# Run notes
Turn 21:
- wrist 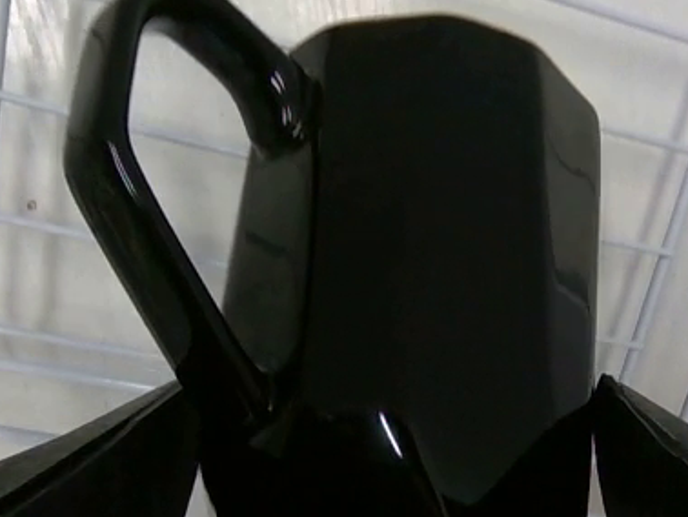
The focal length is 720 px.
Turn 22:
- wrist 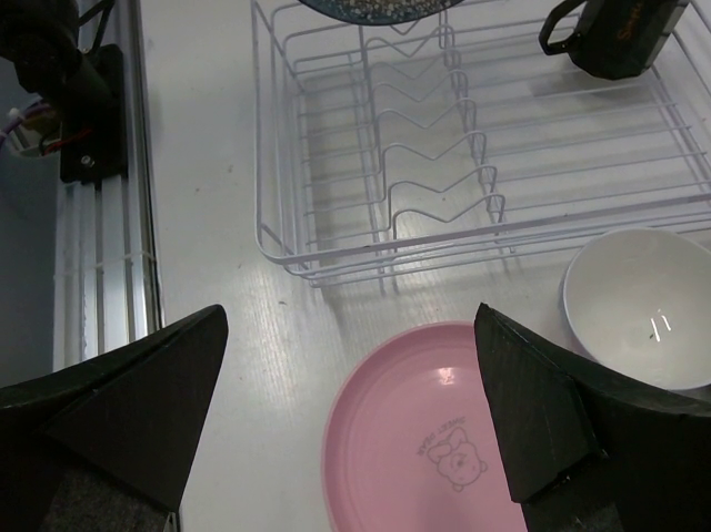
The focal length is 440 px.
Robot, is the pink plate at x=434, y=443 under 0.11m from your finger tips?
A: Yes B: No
B
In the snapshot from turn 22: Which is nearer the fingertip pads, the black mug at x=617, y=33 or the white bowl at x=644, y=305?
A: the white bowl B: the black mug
A
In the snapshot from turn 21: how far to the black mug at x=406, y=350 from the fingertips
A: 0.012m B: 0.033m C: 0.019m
B
